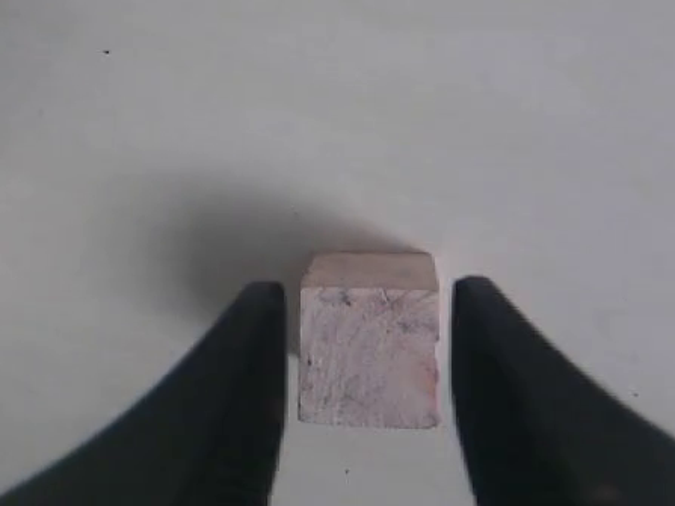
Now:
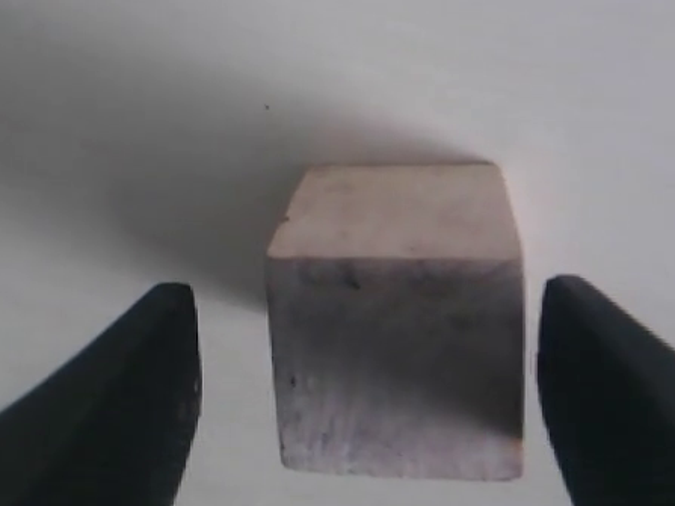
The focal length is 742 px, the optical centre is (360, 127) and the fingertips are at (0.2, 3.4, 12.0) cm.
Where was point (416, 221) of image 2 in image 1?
[382, 275]
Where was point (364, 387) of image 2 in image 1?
[350, 366]
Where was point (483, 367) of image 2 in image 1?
[416, 354]
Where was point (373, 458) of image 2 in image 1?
[352, 413]
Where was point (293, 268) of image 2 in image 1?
[315, 293]
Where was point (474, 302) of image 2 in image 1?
[412, 315]
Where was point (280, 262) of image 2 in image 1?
[308, 289]
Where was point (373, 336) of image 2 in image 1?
[357, 334]
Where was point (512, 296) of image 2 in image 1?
[433, 312]
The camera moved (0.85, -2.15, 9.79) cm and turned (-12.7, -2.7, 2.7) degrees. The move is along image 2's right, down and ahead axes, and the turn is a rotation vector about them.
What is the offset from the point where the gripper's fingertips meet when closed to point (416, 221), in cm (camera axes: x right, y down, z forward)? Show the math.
In image 1: (382, 275)
Lens distortion: small
Without the rotation = (382, 275) rotated by (12.7, 2.7, -2.7) degrees = (419, 107)
Shift in y = 107 − 221 = -114 px
Pixels from centre = 107 − 127 = -20 px
Depth = (focal length × move down − pixels from centre × move ahead) ÷ shift = (742 × (-2.15) − (-20) × 9.79) ÷ (-114) = (-1595.3 − (-195.8)) ÷ (-114) = -1399.5 ÷ (-114) = 12.3 cm
Right of the camera = (x − centre x) × depth ÷ focal length = (416 − 360) × 12.3 ÷ 742 = 0.9 cm
Down from the camera = (y − centre y) × depth ÷ focal length = (221 − 127) × 12.3 ÷ 742 = 1.6 cm
Offset = (right, down, depth) − fingertips = (0.9, 1.6, 12.3) − (0.2, 3.4, 12.0) = (0.7, -1.8, 0.3) cm
Is that point where the fingertips would close? maybe
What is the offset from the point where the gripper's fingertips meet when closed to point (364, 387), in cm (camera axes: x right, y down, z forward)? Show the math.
In image 1: (350, 366)
Lens distortion: small
Without the rotation = (350, 366) rotated by (12.7, 2.7, -2.7) degrees = (392, 193)
Shift in y = 193 − 387 = -194 px
Pixels from centre = 193 − 127 = 66 px
Depth = (focal length × move down − pixels from centre × move ahead) ÷ shift = (742 × (-2.15) − 66 × 9.79) ÷ (-194) = (-1595.3 − 646.14) ÷ (-194) = -2241.44 ÷ (-194) = 11.6 cm
Right of the camera = (x − centre x) × depth ÷ focal length = (364 − 360) × 11.6 ÷ 742 = 0.1 cm
Down from the camera = (y − centre y) × depth ÷ focal length = (387 − 127) × 11.6 ÷ 742 = 4.1 cm
Offset = (right, down, depth) − fingertips = (0.1, 4.1, 11.6) − (0.2, 3.4, 12.0) = (-0.1, 0.7, -0.4) cm
Is that point where the fingertips would close? yes
